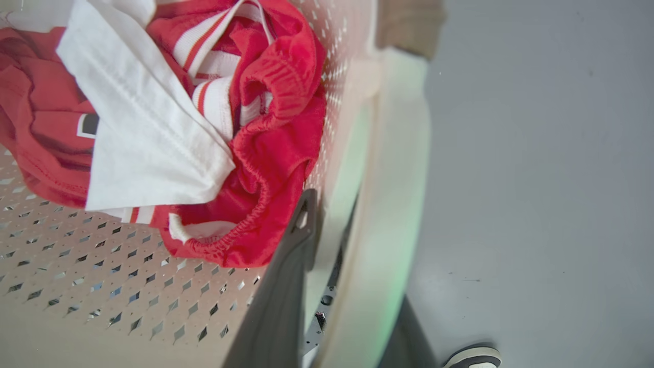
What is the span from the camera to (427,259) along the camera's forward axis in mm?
537

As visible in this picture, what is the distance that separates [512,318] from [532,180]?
13.89 inches

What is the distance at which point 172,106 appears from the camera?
143 millimetres

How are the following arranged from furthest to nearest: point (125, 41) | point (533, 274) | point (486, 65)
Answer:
1. point (533, 274)
2. point (486, 65)
3. point (125, 41)

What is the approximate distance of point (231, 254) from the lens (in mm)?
163

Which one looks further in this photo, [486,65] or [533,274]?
[533,274]

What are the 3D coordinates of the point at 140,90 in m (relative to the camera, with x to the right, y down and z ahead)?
(-0.103, -0.051, 0.138)

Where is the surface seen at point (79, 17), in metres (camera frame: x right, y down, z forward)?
(-0.133, -0.089, 0.129)

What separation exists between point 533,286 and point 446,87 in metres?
0.491

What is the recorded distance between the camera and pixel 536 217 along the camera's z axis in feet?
1.602

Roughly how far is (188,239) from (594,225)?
0.717m

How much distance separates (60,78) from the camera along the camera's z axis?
0.148 m

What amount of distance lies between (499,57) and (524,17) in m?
0.062

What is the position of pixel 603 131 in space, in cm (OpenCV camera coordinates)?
(49.0, -8.8, 42.1)

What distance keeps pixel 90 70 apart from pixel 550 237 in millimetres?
718

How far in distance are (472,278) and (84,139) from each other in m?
0.661

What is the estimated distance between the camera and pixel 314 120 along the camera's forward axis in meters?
0.160

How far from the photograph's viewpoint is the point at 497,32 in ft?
1.237

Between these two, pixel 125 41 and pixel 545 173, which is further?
pixel 545 173

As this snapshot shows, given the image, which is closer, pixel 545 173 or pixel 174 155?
pixel 174 155

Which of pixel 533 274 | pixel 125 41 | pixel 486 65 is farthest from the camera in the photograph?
pixel 533 274

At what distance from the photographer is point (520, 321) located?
58.4 cm

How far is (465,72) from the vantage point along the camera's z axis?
0.401 metres
